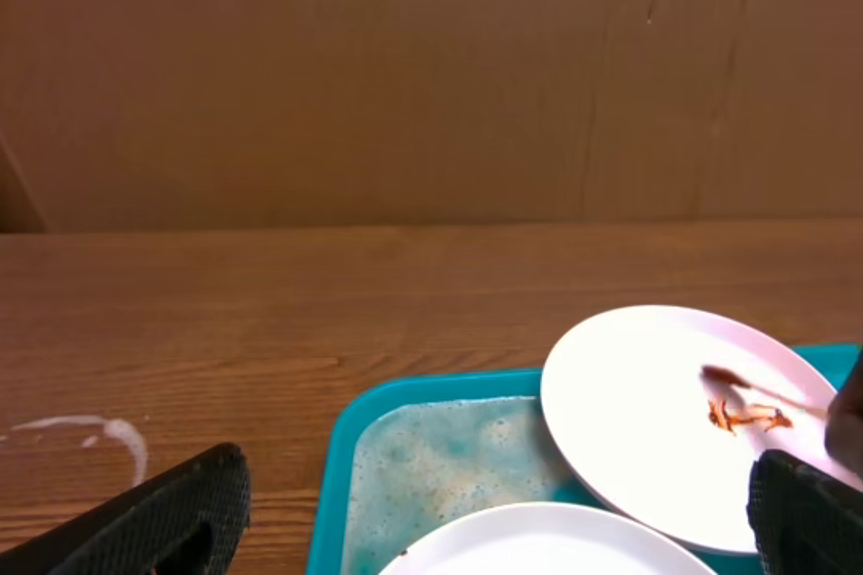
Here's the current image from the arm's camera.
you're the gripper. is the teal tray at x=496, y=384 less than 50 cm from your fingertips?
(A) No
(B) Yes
B
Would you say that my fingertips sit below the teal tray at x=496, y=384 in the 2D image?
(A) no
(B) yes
B
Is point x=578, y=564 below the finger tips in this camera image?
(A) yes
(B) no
A
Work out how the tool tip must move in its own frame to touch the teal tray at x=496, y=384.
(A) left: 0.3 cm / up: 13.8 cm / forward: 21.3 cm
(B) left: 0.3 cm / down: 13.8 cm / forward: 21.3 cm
B
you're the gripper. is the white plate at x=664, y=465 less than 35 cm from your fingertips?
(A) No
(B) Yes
B
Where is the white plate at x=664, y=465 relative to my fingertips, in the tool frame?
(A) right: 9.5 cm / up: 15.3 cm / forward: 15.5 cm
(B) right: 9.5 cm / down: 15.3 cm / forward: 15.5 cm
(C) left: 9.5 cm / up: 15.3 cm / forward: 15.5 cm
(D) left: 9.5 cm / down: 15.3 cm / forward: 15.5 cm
B
